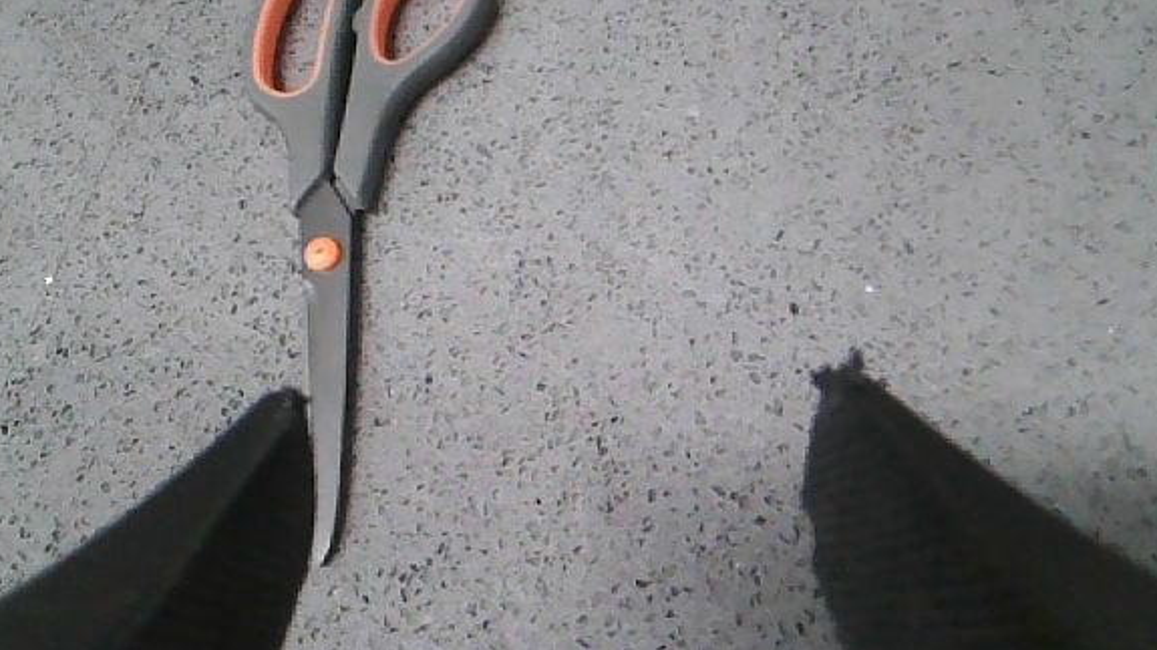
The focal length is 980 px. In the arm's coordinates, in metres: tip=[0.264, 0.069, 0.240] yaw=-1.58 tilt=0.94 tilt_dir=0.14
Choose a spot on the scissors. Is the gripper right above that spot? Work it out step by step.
Scissors: pixel (339, 121)
Where the gripper would land: (692, 619)
Error right in the image ≈ -0.090 m
Error up in the image ≈ 0.142 m
Image right, in the arm's axes = (cos(yaw), sin(yaw)) = (cos(-1.58), sin(-1.58)) = (-0.009, -1.000)
Image up, in the arm's axes = (-sin(yaw), cos(yaw)) = (1.000, -0.009)
Move = error right · image right + error up · image up = -0.090 · (-0.009, -1.000) + 0.142 · (1.000, -0.009) = (0.143, 0.089) m
Target = tip + move = (0.264, 0.069) + (0.143, 0.089) = (0.407, 0.158) m
Distance to move = √(0.143² + 0.089²) = 0.168 m
Lined up (within 0.02 m)? 0.168 ≥ 0.02, so no
